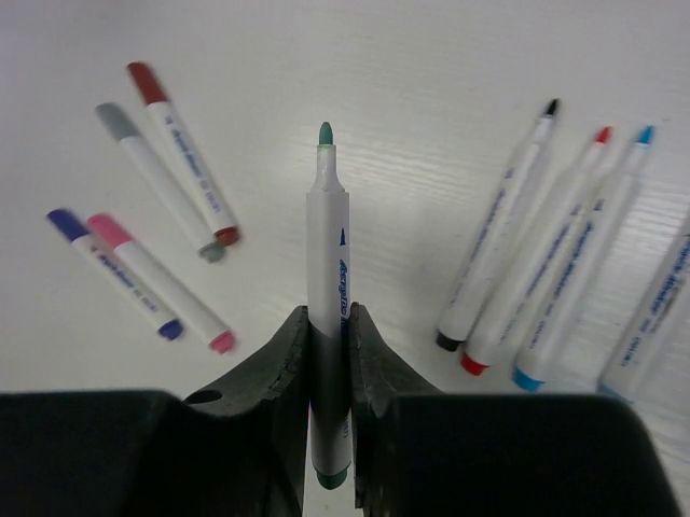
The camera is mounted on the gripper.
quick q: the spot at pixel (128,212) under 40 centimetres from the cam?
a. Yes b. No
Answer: a.
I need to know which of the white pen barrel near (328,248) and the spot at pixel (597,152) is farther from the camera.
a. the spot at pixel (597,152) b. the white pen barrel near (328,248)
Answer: a.
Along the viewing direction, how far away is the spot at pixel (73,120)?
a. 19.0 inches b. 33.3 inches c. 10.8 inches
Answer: c.
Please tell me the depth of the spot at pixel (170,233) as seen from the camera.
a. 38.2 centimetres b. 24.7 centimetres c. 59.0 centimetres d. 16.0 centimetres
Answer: b.
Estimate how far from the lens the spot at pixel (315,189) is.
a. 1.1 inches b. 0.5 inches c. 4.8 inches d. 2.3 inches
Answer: c.
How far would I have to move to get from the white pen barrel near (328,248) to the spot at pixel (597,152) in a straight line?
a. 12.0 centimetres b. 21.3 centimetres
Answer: a.
